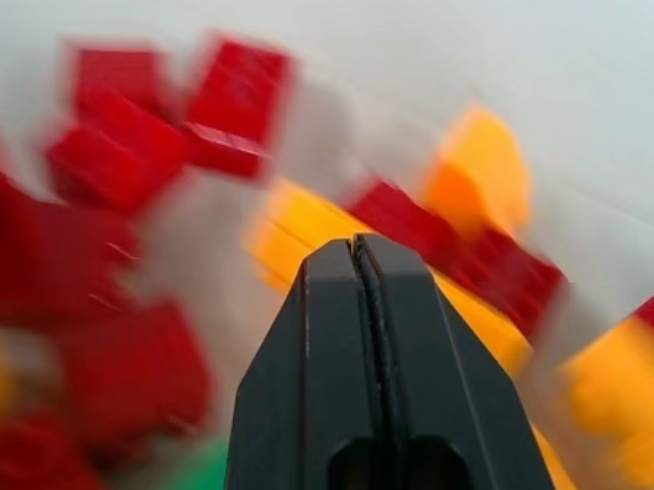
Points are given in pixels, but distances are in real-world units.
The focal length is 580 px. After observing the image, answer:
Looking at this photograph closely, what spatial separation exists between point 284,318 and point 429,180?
4.19 inches

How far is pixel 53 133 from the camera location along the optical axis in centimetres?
15.6

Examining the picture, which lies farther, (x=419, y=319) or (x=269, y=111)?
(x=269, y=111)

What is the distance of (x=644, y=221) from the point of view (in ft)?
0.684

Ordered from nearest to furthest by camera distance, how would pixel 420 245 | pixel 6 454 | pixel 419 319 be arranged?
pixel 419 319 → pixel 6 454 → pixel 420 245

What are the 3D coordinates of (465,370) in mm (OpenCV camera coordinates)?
(15, 14, 64)

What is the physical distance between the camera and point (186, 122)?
0.561ft

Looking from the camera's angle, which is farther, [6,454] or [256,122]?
[256,122]

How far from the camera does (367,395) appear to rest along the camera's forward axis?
2.42 inches

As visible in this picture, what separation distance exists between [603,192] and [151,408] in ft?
0.568

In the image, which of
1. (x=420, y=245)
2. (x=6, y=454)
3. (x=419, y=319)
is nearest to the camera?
(x=419, y=319)

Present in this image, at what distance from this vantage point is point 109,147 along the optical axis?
0.155m

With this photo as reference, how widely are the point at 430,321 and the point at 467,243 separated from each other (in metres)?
0.100

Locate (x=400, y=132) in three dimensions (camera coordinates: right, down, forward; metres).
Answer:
(0.026, -0.041, 0.206)

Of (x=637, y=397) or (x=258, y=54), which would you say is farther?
(x=258, y=54)

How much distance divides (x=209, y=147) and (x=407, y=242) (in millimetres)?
64

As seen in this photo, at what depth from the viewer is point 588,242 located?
198mm

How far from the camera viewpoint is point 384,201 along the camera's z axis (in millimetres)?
167

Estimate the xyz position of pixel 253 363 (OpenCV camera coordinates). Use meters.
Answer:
(-0.009, 0.014, 0.072)

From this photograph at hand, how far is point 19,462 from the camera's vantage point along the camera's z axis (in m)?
0.109

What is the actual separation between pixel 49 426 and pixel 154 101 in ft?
0.329

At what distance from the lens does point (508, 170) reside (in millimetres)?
175
